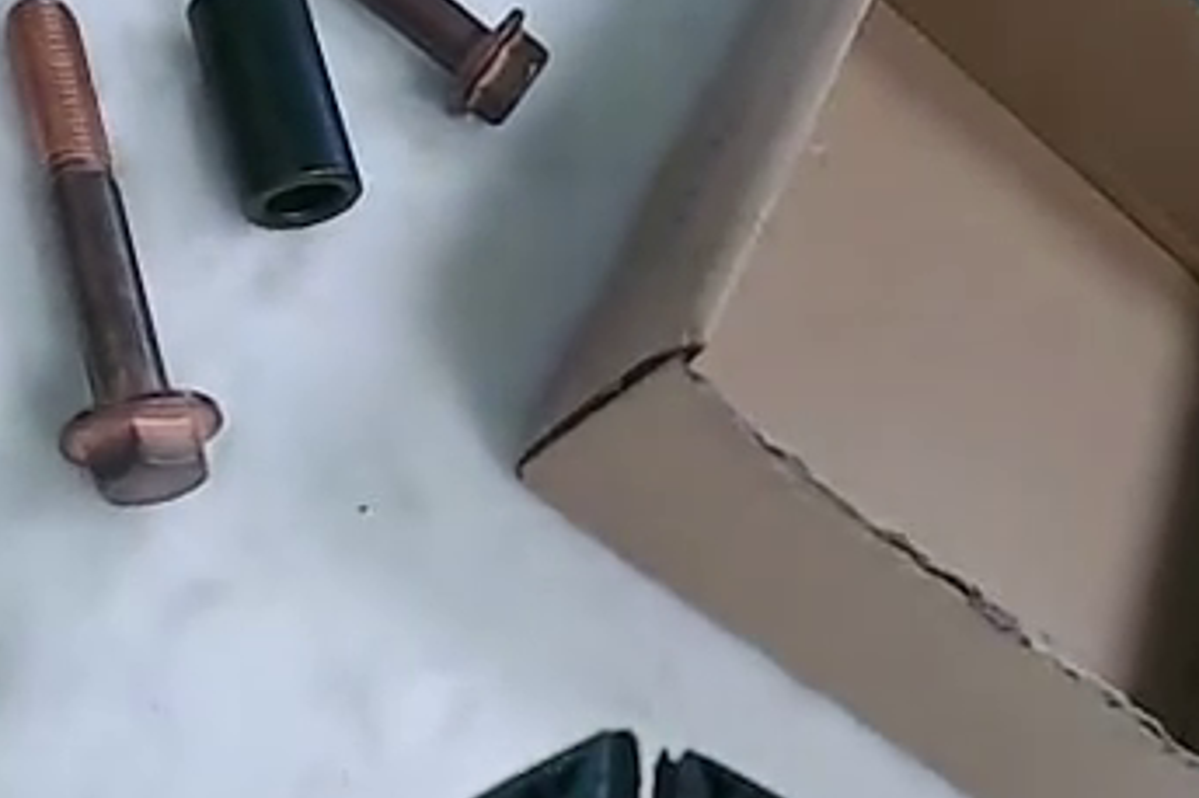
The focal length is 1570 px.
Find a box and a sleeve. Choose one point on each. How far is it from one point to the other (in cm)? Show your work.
Box: pixel (1036, 385), depth ≈ 31.4 cm
Sleeve: pixel (273, 95), depth ≈ 22.0 cm
Difference in the image plane ≈ 13.0 cm
Depth difference = 31.4 - 22.0 = 9.4 cm
Total distance = √(difference in the image plane² + depth difference²) = √(13.0² + 9.4²) = 16.0 cm
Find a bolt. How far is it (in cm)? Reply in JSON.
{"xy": [106, 249], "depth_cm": 20.7}
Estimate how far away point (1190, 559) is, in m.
0.32
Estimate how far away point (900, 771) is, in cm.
26.8
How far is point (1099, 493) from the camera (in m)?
0.32
